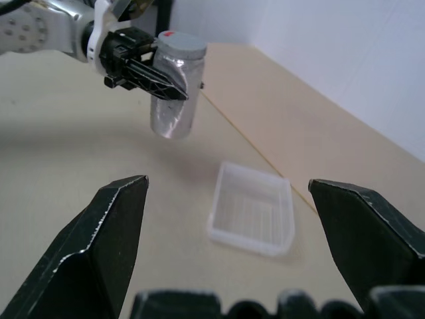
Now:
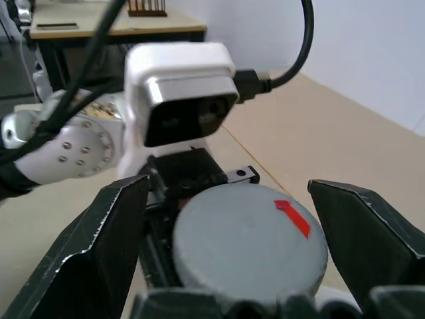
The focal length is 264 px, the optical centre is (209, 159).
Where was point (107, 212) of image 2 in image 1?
on the gripper
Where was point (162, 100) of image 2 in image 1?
out of view
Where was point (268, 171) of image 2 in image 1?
[214, 110]
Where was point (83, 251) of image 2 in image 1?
on the gripper
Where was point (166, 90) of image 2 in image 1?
out of view
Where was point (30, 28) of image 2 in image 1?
out of view
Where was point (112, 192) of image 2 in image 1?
on the gripper
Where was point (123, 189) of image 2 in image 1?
on the gripper
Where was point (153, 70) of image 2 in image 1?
out of view
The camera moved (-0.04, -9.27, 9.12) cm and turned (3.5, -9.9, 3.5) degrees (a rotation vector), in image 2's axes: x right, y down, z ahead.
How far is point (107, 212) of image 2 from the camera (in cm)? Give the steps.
In image 1: it moves with the camera, so can't triangulate
Depth ≈ 6.5 cm
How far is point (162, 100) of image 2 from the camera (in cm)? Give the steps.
In image 1: out of view, so can't triangulate
Depth ≈ 10.4 cm
